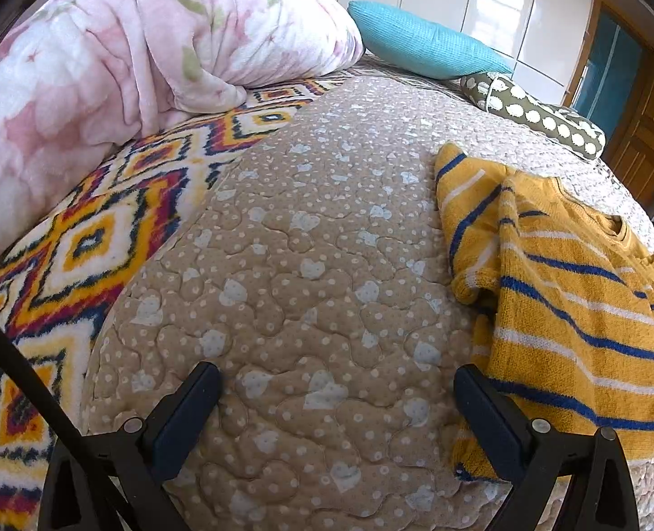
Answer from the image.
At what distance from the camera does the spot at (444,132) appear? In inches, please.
12.4 in
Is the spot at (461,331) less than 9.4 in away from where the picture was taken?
yes
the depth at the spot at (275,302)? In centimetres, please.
12.9 cm
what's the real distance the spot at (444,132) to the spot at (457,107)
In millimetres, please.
205 mm
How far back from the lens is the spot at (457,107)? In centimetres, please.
43.7 cm
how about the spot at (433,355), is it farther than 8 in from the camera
no
